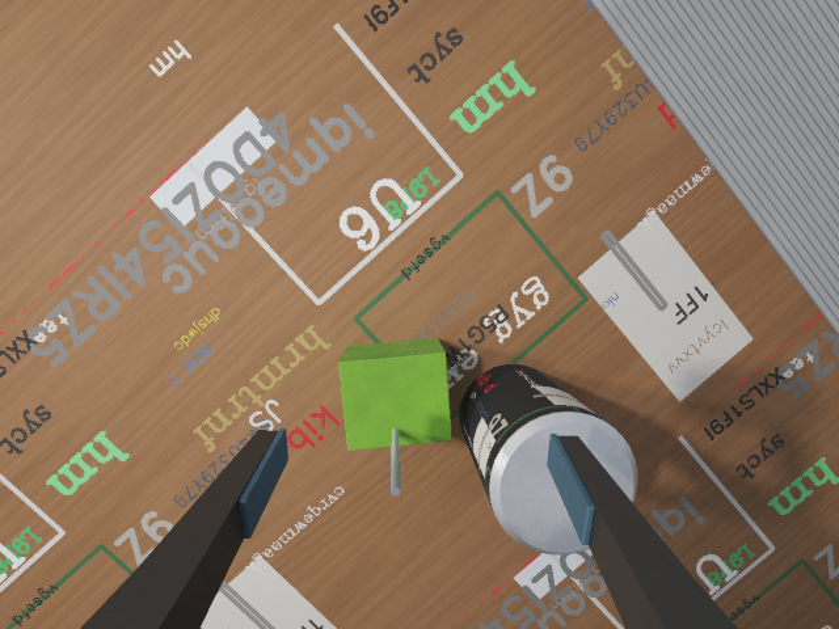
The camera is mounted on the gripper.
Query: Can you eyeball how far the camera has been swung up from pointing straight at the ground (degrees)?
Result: 7°.
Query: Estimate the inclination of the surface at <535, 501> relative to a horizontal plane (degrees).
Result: 0°.
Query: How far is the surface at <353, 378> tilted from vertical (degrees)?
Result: 90°.
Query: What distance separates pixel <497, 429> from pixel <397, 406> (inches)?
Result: 2.5 in.
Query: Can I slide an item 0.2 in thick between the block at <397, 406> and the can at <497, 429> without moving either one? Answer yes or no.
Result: Yes.
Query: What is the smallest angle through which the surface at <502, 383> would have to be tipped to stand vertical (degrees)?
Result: 0°.
